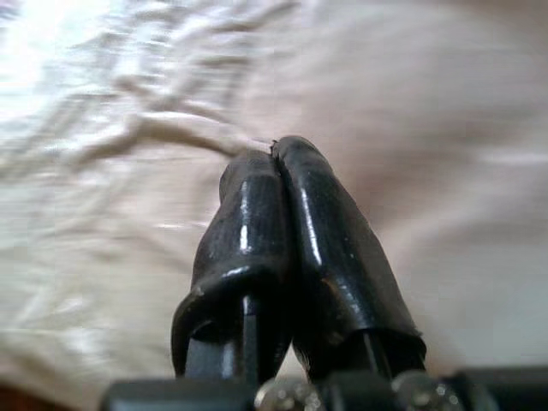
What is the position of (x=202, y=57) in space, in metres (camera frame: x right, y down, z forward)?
(-0.068, -0.134, 0.322)

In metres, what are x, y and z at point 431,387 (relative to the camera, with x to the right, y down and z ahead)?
(0.026, 0.031, 0.058)

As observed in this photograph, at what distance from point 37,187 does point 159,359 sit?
26.4cm

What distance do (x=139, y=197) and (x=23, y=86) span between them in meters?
0.348

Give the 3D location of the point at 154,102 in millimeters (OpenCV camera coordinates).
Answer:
(-114, -93, 324)

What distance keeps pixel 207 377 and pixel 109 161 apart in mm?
304

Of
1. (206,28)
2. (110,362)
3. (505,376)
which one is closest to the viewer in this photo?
(505,376)

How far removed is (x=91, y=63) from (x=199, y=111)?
0.706 ft

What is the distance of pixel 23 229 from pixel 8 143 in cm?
15.6

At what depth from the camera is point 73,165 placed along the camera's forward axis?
354mm

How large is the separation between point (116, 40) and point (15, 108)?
0.623 feet

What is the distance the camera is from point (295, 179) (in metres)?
0.069

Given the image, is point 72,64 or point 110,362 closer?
point 110,362

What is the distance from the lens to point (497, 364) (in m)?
0.163

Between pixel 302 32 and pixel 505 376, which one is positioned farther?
pixel 302 32

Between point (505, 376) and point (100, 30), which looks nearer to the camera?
point (505, 376)

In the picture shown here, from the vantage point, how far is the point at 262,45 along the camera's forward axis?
11.29 inches

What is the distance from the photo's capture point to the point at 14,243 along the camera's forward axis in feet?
1.171

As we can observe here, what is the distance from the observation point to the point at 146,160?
30.3 centimetres

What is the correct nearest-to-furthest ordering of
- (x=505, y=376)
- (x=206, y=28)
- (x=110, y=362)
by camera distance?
(x=505, y=376) → (x=110, y=362) → (x=206, y=28)

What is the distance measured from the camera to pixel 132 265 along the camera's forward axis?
0.263m

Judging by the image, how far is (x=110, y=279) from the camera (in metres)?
0.269

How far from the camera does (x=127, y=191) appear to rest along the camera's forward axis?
30.1 cm
